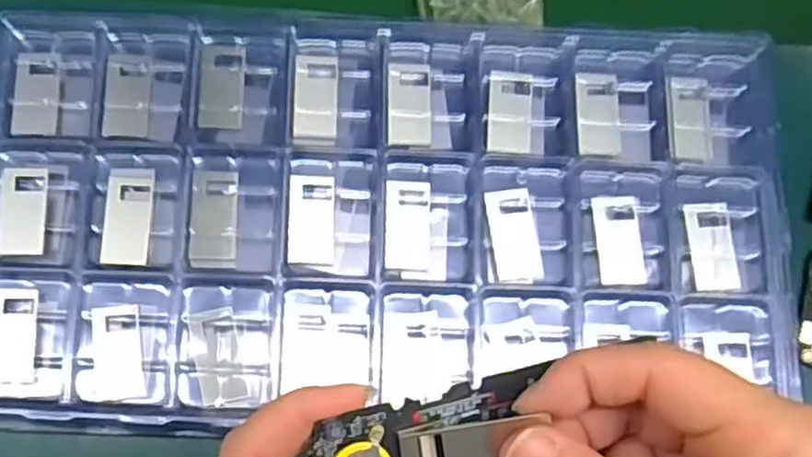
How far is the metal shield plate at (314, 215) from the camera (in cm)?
33.4
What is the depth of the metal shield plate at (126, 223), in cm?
33.0
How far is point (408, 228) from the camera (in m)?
0.331
